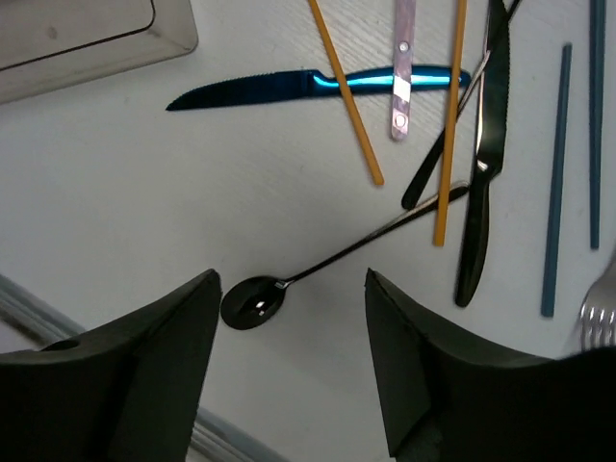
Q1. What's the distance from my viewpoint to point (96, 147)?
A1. It's 0.30 metres away.

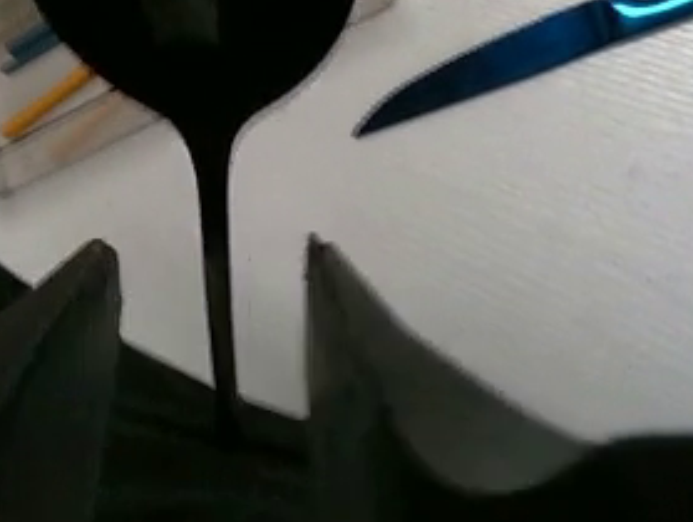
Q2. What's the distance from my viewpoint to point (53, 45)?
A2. It's 0.46 metres away.

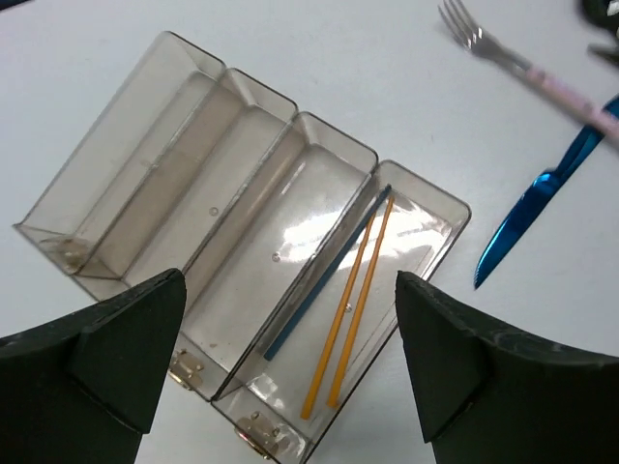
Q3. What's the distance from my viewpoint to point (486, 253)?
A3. It's 0.32 metres away.

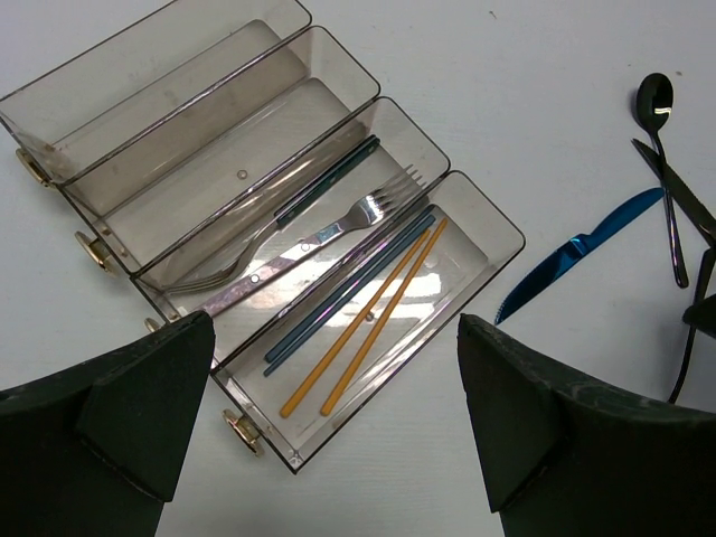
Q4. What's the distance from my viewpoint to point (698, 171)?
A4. It's 0.42 metres away.

